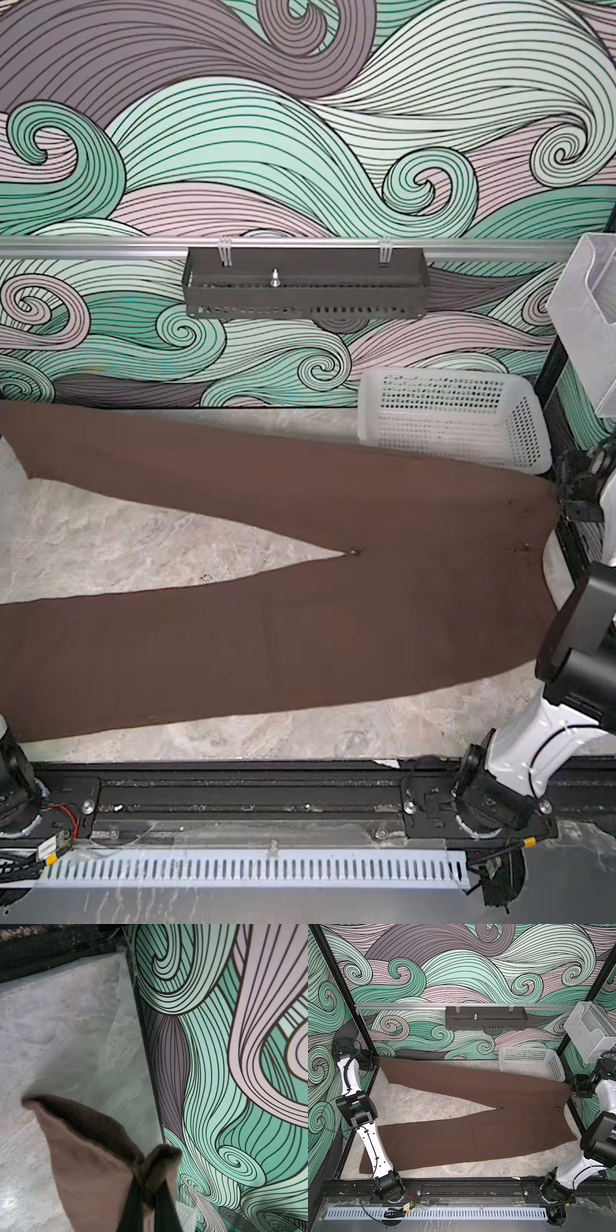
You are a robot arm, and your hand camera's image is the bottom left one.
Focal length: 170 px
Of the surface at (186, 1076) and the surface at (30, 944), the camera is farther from the surface at (186, 1076).
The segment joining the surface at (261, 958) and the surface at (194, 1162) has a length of 50cm.
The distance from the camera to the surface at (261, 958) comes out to 18cm.
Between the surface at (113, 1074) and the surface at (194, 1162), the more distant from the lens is the surface at (194, 1162).
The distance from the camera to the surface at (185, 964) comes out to 23cm.
